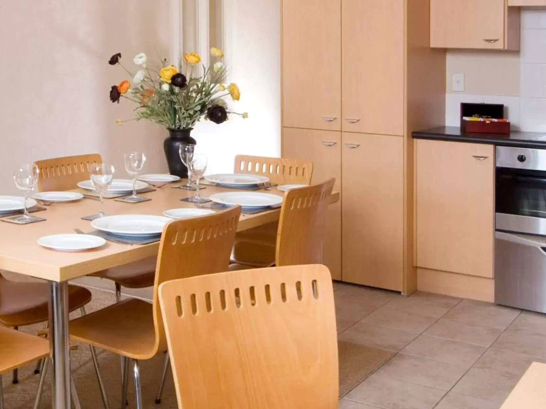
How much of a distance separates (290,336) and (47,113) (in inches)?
173

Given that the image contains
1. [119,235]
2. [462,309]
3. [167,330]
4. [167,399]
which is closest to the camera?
[167,330]

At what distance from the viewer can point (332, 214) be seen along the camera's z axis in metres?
5.11

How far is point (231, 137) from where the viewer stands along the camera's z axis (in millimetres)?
7835

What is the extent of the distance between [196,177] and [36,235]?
2.93 feet

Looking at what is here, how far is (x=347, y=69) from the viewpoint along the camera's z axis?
493cm

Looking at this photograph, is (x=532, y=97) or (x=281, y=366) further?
(x=532, y=97)

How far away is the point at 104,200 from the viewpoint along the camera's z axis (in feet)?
11.4

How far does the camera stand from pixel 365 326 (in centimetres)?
439

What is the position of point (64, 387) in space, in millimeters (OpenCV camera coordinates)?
(-594, 522, 2476)

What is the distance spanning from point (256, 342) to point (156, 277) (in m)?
0.78

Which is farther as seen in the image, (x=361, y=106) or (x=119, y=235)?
(x=361, y=106)

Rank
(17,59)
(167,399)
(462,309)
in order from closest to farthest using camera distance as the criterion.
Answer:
(167,399)
(462,309)
(17,59)

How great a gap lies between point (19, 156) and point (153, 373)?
96.7 inches

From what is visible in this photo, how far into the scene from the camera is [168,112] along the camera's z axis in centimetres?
444

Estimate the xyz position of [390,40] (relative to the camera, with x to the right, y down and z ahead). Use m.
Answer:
(0.64, -0.89, 4.74)

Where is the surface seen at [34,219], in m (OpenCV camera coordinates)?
(-0.83, 0.05, 3.02)

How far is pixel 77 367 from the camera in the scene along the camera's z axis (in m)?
3.84

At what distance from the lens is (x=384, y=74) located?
4.79 metres

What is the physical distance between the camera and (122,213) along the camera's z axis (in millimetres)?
3177

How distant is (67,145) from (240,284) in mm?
4476

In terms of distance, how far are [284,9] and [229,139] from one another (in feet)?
9.10
